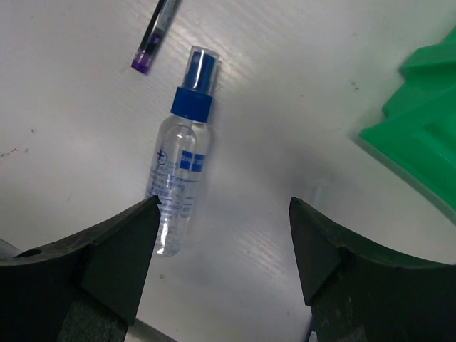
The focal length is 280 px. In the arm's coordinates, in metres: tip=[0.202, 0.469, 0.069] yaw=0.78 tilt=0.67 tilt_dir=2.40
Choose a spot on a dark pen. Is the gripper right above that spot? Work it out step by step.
Dark pen: at (157, 28)
Spot straight below the gripper: (229, 182)
Gap right in the image ~ -0.043 m
Gap up in the image ~ 0.099 m
Image right, in the arm's axes = (cos(yaw), sin(yaw)) = (cos(0.78), sin(0.78)) = (0.711, 0.703)
Image up, in the arm's axes = (-sin(yaw), cos(yaw)) = (-0.703, 0.711)
Move = gap right * image right + gap up * image up = -0.043 * (0.711, 0.703) + 0.099 * (-0.703, 0.711) = (-0.100, 0.040) m
Goal = tip + move = (0.202, 0.469) + (-0.100, 0.040) = (0.102, 0.509) m
Length of the move = sqrt((-0.100)**2 + 0.040**2) = 0.108 m
Lined up (within 0.02 m)? 0.108 >= 0.02, so no
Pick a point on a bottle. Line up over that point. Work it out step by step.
Bottle: at (184, 137)
Spot straight below the gripper: (229, 182)
Gap right in the image ~ -0.028 m
Gap up in the image ~ 0.033 m
Image right, in the arm's axes = (cos(yaw), sin(yaw)) = (cos(0.78), sin(0.78)) = (0.711, 0.703)
Image up, in the arm's axes = (-sin(yaw), cos(yaw)) = (-0.703, 0.711)
Move = gap right * image right + gap up * image up = -0.028 * (0.711, 0.703) + 0.033 * (-0.703, 0.711) = (-0.043, 0.004) m
Goal = tip + move = (0.202, 0.469) + (-0.043, 0.004) = (0.159, 0.473) m
Length of the move = sqrt((-0.043)**2 + 0.004**2) = 0.043 m
Lined up before moving (within 0.02 m)? 0.043 >= 0.02, so no
